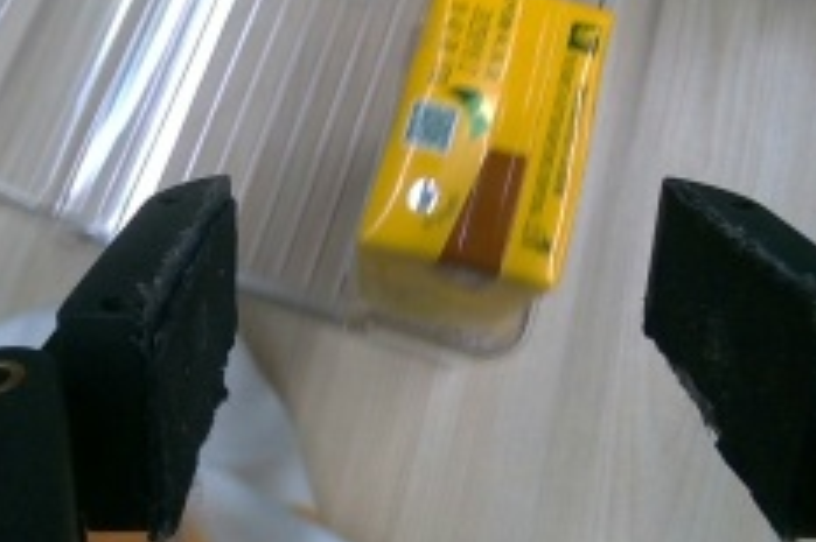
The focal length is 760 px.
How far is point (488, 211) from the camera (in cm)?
14.9
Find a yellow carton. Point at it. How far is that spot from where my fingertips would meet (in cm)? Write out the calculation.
Where the fingertips would meet: pixel (443, 236), depth ≈ 11.4 cm
Yellow carton: pixel (467, 215), depth ≈ 14.9 cm
Ahead = object depth - fingertip depth = 14.9 - 11.4 = 3.5 cm
Right of the fingertips ≈ 0.8 cm
Down from the fingertips ≈ -0.2 cm
Straight-line distance = √(ahead² + right² + down²) = √(3.5² + 0.8² + (-0.2)²) = 3.6 cm
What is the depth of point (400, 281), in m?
0.171
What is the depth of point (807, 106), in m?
0.284
